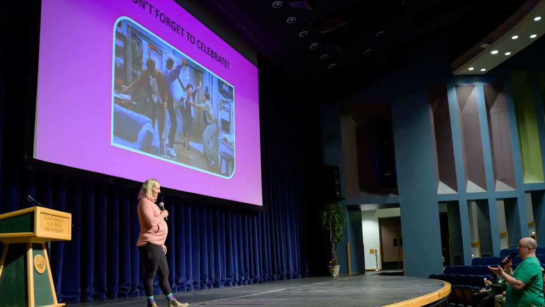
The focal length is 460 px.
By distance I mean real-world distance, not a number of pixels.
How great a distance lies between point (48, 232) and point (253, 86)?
20.0 feet

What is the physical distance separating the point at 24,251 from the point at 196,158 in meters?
3.53

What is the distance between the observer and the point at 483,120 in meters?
12.4

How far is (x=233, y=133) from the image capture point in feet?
25.2

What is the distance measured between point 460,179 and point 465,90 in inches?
105

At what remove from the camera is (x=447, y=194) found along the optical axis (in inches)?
473

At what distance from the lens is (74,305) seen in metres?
4.46

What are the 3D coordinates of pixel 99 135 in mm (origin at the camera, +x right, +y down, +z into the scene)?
(-1788, -187, 4847)

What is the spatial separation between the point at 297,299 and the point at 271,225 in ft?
17.6

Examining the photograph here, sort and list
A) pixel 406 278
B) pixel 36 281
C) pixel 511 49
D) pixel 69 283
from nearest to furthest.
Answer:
pixel 36 281, pixel 69 283, pixel 406 278, pixel 511 49

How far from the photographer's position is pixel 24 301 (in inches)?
114

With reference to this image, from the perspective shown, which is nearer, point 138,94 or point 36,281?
point 36,281

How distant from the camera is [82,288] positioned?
4.97 meters

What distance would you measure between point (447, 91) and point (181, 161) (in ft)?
29.6

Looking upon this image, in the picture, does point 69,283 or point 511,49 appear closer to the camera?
point 69,283

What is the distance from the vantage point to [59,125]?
4.38 metres

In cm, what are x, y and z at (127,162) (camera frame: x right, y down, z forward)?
(-161, 11, 519)

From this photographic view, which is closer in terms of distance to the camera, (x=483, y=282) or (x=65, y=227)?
(x=65, y=227)

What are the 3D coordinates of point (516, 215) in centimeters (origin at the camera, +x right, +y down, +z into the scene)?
(650, 165, 1186)

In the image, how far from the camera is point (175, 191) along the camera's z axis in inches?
235

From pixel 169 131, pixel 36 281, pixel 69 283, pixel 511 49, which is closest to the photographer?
pixel 36 281

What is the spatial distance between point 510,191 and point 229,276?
8353mm

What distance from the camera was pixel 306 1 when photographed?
25.0 feet
